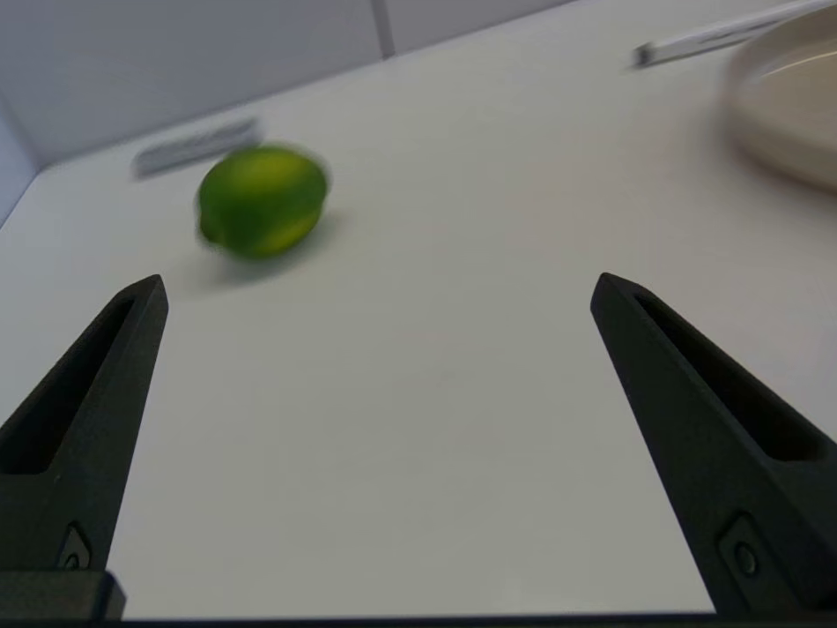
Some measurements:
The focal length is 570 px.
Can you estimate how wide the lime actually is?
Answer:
75 mm
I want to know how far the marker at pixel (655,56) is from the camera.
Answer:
434 mm
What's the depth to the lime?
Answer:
333 mm
